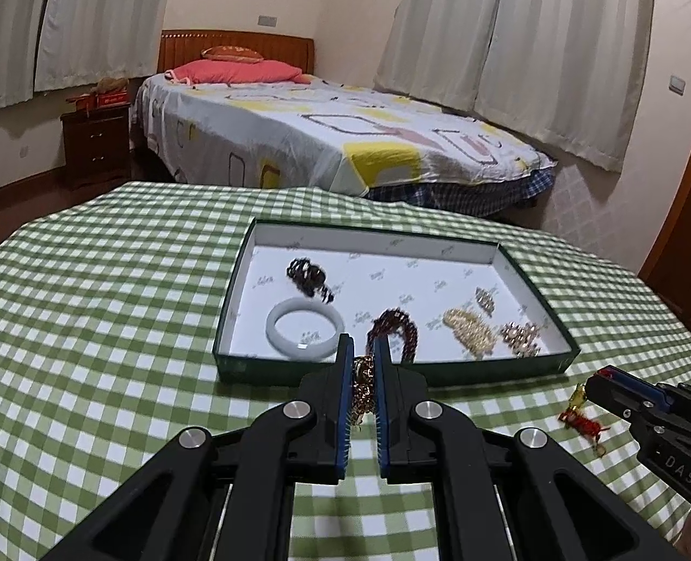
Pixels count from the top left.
Which is nearer in depth, point x=400, y=18 or point x=113, y=317?
=> Point x=113, y=317.
Please verify whether the lens is less than 2000 millimetres from point x=195, y=86.
=> Yes.
Which one is deeper in the image, point x=526, y=326 or point x=444, y=438?
=> Point x=526, y=326.
Find the distance between point x=390, y=398 and the camera. No need to be exact. Spell it out.
=> Eighty-four millimetres.
Depth to point x=211, y=443, please. No need to be exact. Spell it out.
=> Sixty-four millimetres.
In the actual world, point x=526, y=326 is how far from point x=390, y=398? No need to be exact. Spell it out.
=> Two hundred eighty-four millimetres.
how far point x=113, y=317 from point x=444, y=438
No need to be exact. Spell it out.
=> Three hundred eleven millimetres.
